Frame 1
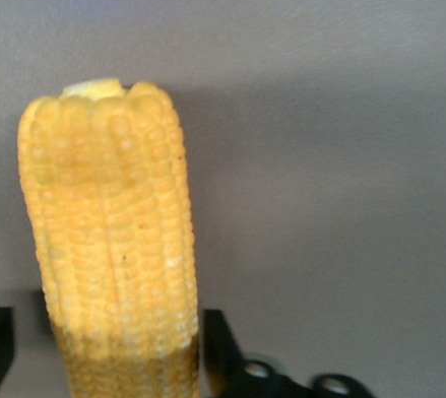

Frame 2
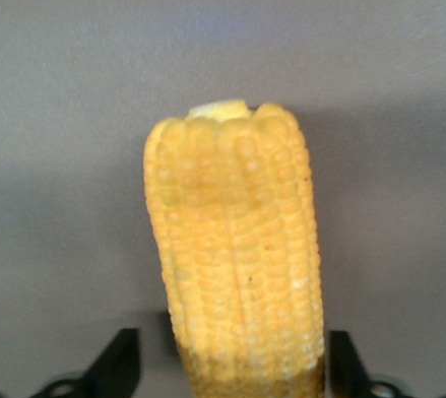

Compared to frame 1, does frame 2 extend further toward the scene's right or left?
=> left
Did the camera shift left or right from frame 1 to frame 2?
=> left
